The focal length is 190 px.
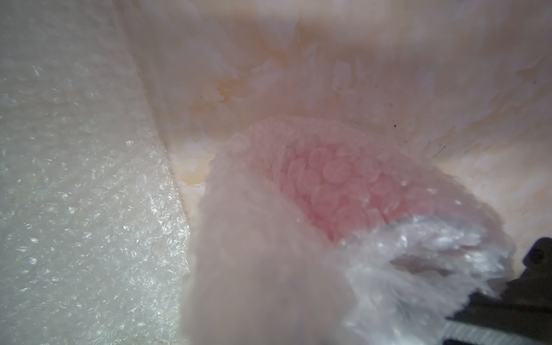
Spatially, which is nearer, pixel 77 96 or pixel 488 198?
pixel 77 96

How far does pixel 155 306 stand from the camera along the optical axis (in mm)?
172

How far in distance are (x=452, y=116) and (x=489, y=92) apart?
0.108 feet

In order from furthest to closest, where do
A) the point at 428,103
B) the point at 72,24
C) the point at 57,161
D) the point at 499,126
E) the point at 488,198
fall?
the point at 488,198
the point at 499,126
the point at 428,103
the point at 57,161
the point at 72,24

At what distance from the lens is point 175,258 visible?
156 millimetres

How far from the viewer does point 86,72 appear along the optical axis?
9.9 cm

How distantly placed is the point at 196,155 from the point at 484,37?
0.21 metres

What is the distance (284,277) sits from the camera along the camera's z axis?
2.36 inches

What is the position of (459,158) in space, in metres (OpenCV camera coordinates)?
(0.165, -0.008, 0.174)

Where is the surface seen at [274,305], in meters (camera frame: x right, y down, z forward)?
(-0.001, 0.044, 0.066)

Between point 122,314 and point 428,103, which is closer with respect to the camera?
point 428,103

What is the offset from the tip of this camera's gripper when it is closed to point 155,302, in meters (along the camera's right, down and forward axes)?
(-0.108, 0.061, 0.075)

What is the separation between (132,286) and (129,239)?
1.86 inches

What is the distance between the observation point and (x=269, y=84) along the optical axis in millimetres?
119

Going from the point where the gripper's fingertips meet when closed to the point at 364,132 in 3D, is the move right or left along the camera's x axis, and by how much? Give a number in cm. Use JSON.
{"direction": "right", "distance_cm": 6.6}

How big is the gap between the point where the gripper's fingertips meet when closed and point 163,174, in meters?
0.09

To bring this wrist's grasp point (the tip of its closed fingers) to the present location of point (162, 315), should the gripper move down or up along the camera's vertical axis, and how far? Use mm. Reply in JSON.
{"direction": "down", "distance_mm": 79}

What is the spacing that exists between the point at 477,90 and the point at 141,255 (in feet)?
0.94

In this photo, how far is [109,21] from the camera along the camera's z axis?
0.09 m

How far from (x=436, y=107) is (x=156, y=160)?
0.21m

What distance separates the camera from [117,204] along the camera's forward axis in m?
0.13

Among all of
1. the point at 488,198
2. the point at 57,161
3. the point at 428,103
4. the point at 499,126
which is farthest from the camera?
the point at 488,198

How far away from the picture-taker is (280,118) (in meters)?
0.13

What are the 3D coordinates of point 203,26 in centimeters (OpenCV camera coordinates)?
(-3.9, -7.0, 10.2)

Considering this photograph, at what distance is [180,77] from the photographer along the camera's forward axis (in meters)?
0.11

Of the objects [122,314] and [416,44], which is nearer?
[416,44]

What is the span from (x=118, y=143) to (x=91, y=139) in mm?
14
